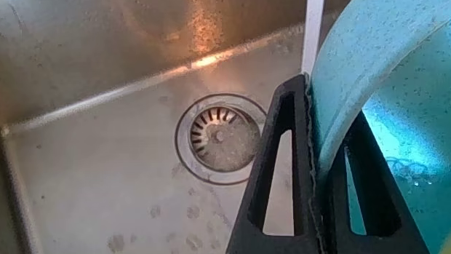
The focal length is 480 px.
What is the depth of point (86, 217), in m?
0.516
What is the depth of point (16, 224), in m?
0.498
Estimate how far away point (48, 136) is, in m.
0.551
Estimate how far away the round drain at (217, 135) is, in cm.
60.3
